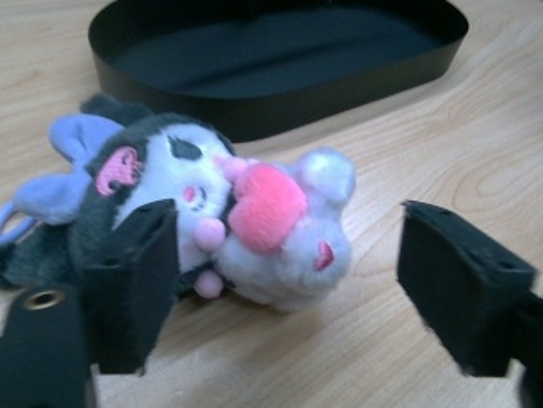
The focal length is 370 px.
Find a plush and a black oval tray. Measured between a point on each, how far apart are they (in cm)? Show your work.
Plush: at (263, 242), depth: about 11.3 cm
Black oval tray: at (255, 65), depth: about 27.0 cm
Difference in the image plane: about 11.3 cm
Depth difference = 27.0 - 11.3 = 15.7 cm
Straight-line distance = sqrt(difference in the image plane^2 + depth difference^2) = sqrt(11.3^2 + 15.7^2) = 19.3 cm
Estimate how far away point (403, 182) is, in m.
0.20
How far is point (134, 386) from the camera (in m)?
0.12
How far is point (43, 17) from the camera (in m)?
0.29
